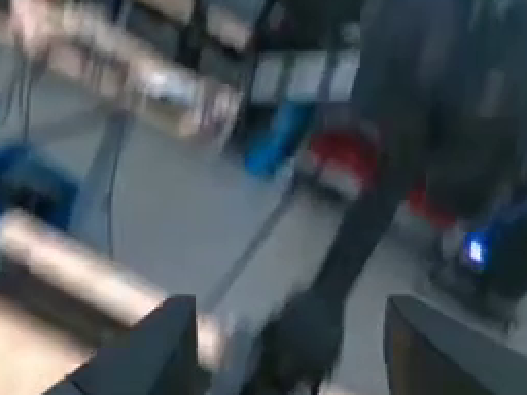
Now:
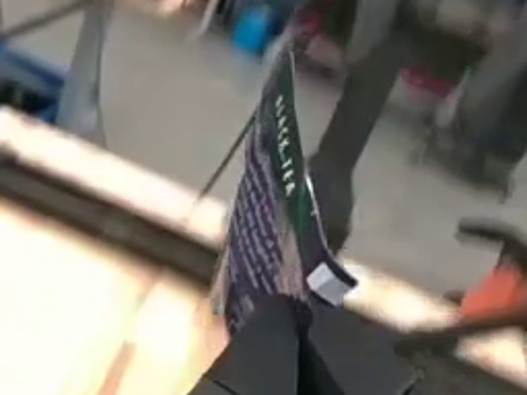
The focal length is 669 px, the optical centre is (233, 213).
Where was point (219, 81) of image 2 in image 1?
[229, 198]
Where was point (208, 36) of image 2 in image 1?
[223, 155]
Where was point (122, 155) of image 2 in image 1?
[127, 265]
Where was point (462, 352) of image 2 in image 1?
out of view
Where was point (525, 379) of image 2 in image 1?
out of view
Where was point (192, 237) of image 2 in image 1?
hidden
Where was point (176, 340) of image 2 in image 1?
out of view
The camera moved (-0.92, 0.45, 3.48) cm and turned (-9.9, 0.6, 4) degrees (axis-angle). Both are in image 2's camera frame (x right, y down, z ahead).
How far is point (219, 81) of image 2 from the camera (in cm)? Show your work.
Match in image 1: (229, 198)
Lens distortion: small
With the camera's turn undone = (229, 198) rotated by (9.9, -0.6, -4) degrees = (217, 81)
Shift in x = 217 - 219 = -2 px, too small to triangulate
Depth ≈ 388.3 cm
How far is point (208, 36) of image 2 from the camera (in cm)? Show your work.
Match in image 1: (223, 155)
Lens distortion: small
With the camera's turn undone = (223, 155) rotated by (9.9, -0.6, -4) degrees = (207, 37)
Shift in x = 207 - 208 = -1 px, too small to triangulate
Depth ≈ 453.1 cm
